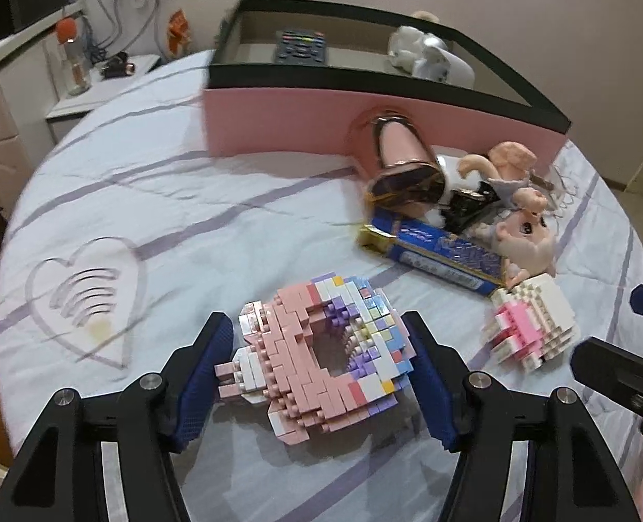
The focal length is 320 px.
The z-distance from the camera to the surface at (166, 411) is 0.07 m.
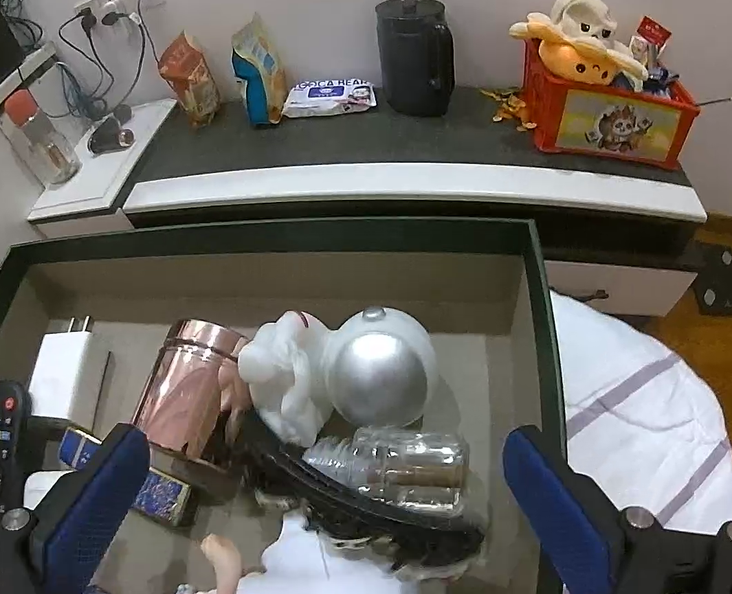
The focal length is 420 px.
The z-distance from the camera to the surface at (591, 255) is 0.74 m.
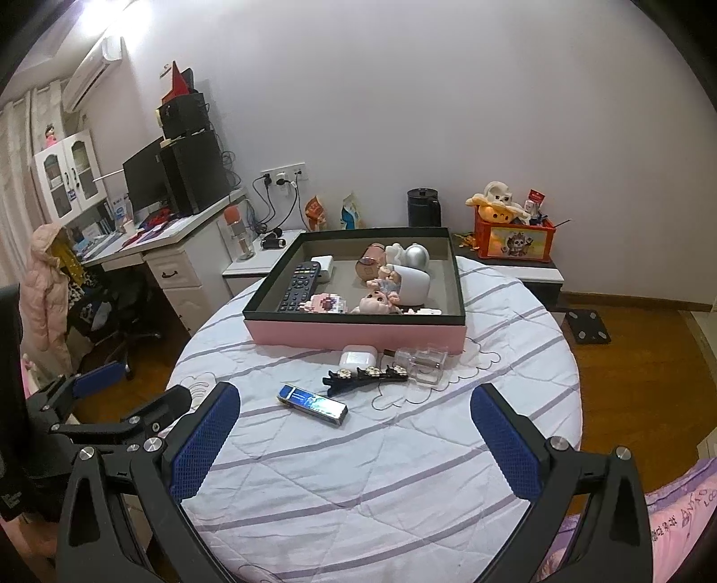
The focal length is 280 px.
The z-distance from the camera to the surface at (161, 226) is 1.04 m.
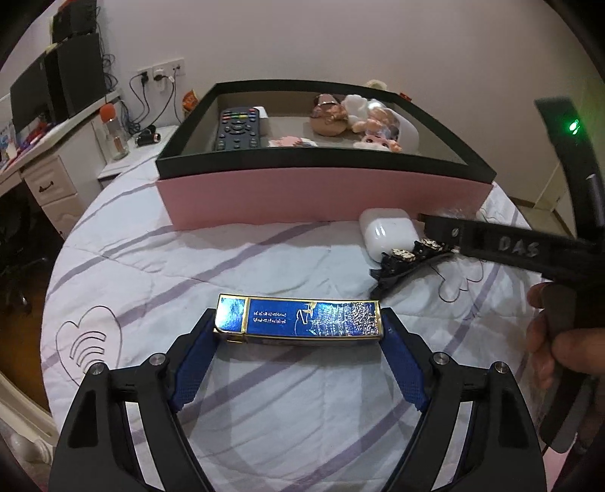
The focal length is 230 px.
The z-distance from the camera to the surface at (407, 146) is 0.20 m.
